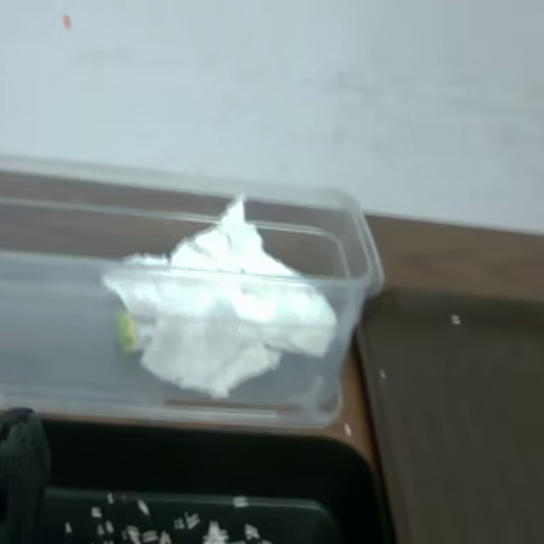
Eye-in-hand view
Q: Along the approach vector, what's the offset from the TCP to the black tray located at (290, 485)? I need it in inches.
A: 5.1
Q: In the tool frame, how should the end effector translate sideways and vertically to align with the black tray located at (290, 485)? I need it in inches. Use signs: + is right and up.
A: -0.2, -6.7
